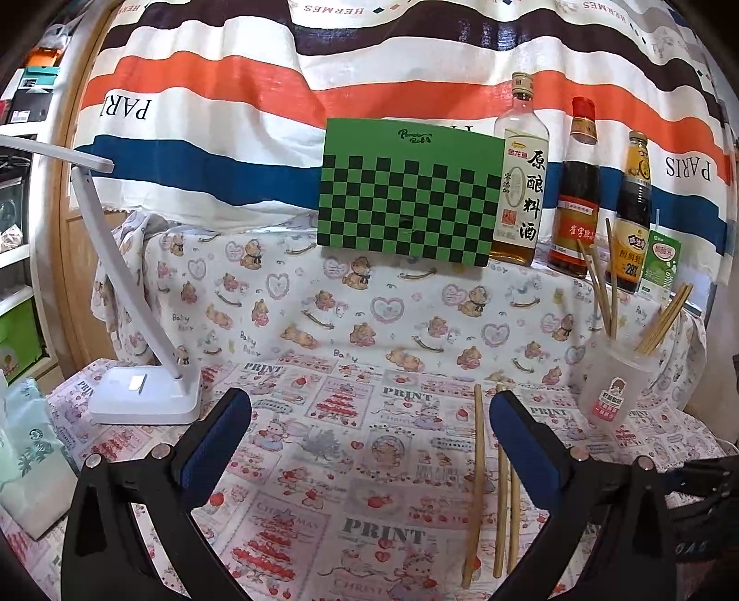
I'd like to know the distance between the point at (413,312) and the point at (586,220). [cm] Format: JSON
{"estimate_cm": 25.7}
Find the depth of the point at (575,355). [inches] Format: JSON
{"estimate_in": 12.0}
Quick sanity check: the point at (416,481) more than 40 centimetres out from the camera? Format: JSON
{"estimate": false}
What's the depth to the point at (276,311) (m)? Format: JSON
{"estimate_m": 0.326}
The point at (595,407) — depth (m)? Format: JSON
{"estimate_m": 0.241}
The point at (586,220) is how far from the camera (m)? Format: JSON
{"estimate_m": 0.267}
